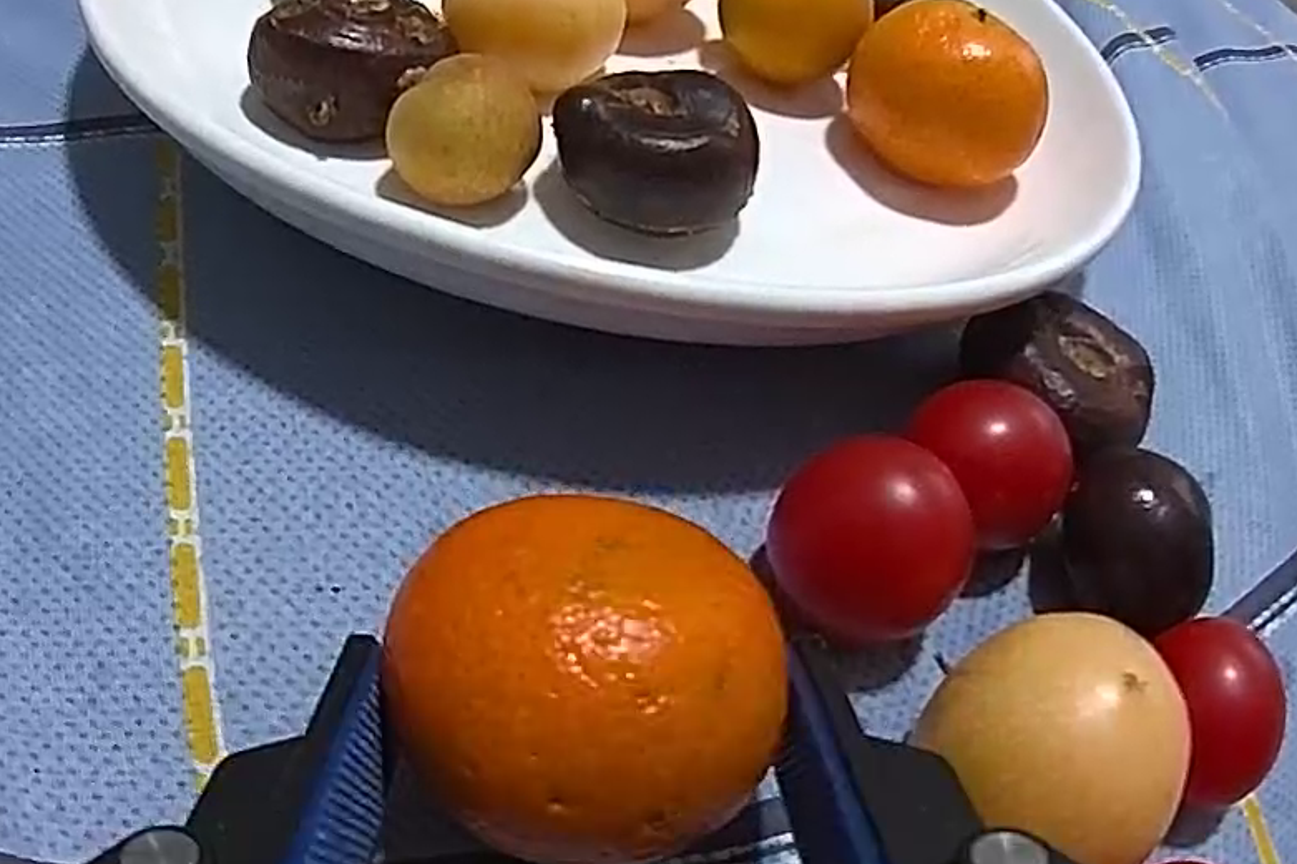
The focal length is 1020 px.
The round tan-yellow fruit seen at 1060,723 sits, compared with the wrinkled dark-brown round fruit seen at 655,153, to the right in the photo.
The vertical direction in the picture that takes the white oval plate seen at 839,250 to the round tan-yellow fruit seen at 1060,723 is down.
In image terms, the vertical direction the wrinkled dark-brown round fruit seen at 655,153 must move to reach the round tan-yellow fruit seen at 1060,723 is down.
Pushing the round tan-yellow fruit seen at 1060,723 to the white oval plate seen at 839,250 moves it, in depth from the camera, farther
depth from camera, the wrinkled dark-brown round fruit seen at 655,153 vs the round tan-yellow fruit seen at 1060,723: farther
